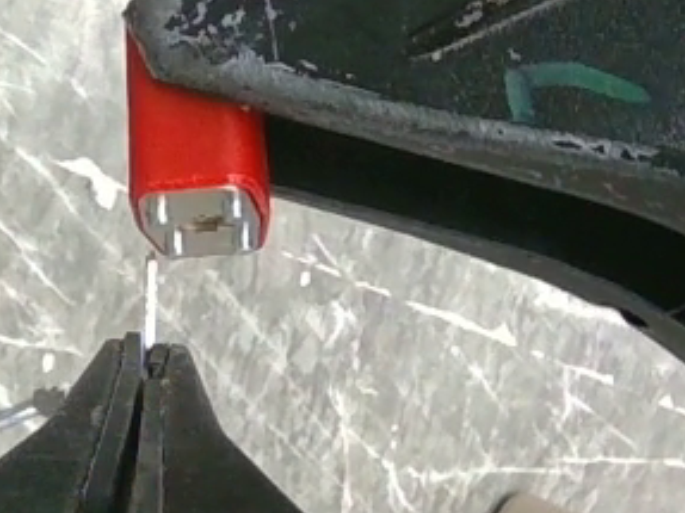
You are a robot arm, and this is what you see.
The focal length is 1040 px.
estimated depth of the point at [521, 418]: 67.8cm
the point at [643, 466] distance from viewpoint: 78.2cm
the point at [636, 273] depth: 16.7cm
est. distance the point at [521, 418] to the point at [664, 320]: 52.0cm
farther item, the point at [449, 490] vs the point at [664, 320]: the point at [449, 490]
